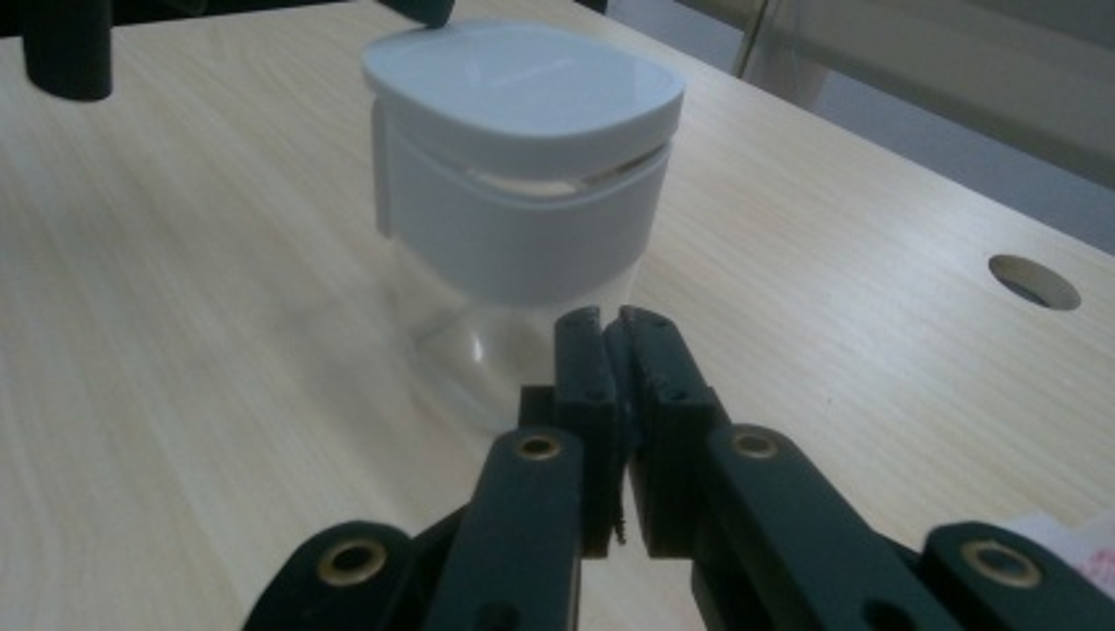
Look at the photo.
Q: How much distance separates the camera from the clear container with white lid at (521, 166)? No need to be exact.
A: 14 centimeters
